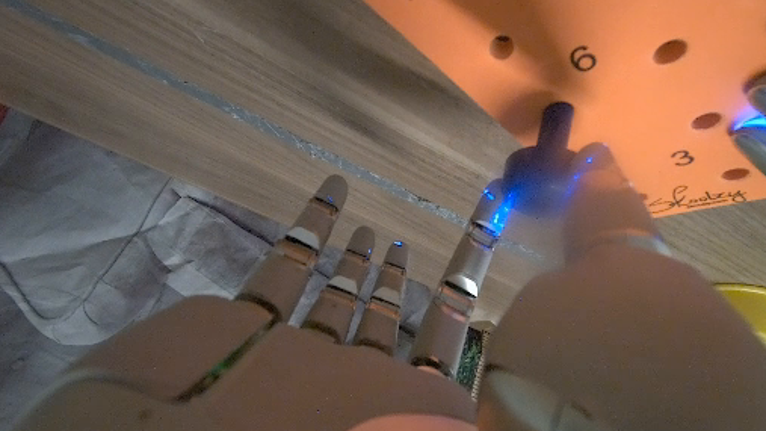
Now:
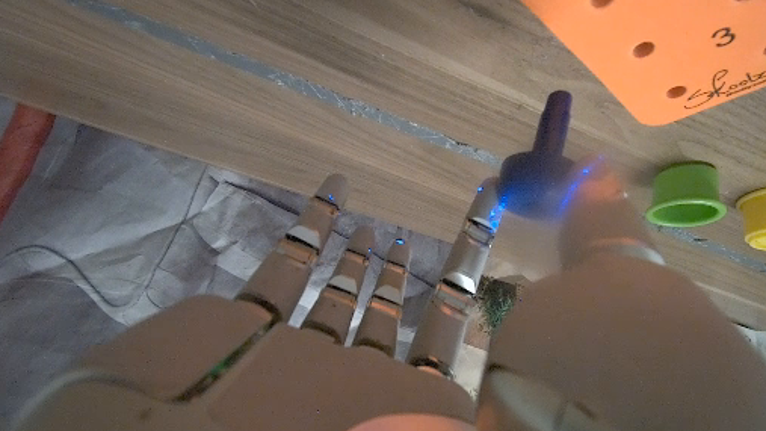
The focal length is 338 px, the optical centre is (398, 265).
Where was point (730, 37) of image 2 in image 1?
[689, 158]
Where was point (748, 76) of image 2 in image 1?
[707, 194]
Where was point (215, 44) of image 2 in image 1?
[163, 70]
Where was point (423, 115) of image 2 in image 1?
[384, 169]
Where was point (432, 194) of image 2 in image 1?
[399, 239]
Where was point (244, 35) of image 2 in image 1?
[192, 66]
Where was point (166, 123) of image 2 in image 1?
[124, 133]
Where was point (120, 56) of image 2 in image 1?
[66, 64]
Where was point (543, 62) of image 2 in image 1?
[497, 142]
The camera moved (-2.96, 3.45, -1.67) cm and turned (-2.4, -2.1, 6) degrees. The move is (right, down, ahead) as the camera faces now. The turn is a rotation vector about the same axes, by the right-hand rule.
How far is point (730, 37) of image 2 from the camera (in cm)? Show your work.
Match in image 1: (689, 158)
Lens distortion: small, but non-square pixels can throw off triangulation
Estimated depth ~ 15.9 cm
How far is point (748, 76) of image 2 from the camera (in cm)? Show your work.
Match in image 1: (707, 194)
Lens distortion: small, but non-square pixels can throw off triangulation
Estimated depth ~ 17.4 cm
